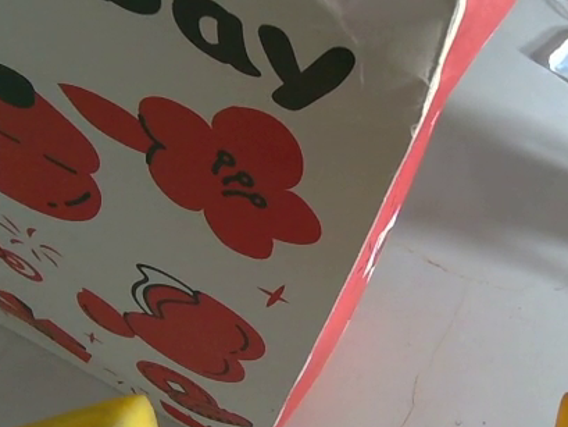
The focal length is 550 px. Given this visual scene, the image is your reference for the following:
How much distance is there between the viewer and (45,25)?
103 mm

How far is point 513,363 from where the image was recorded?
313 mm

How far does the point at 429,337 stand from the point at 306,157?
0.802 ft

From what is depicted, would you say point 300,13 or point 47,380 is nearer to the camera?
point 300,13

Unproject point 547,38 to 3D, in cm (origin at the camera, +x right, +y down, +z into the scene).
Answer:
(26.1, -17.4, 51.5)

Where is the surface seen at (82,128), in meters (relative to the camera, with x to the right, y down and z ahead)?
(-0.044, -0.019, 0.126)

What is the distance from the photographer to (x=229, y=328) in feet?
0.547

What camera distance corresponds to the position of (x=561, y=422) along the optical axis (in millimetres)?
87

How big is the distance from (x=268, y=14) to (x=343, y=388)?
247 millimetres

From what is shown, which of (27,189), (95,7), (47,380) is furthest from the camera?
(47,380)

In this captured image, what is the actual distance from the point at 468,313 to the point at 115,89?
277 millimetres

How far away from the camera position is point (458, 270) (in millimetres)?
346

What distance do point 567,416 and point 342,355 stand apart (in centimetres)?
22.5

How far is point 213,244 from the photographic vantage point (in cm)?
13.7

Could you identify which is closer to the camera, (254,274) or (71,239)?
(254,274)

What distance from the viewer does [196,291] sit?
159 mm

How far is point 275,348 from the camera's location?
6.41 inches

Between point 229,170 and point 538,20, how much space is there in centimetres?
53.2

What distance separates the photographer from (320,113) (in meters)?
0.093

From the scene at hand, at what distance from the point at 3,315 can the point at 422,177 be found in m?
0.269

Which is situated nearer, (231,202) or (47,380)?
(231,202)

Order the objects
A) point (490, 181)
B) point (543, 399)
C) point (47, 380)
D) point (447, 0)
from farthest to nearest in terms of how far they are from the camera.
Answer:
point (490, 181)
point (543, 399)
point (47, 380)
point (447, 0)

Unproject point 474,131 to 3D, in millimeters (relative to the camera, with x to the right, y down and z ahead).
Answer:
(152, -65, 422)
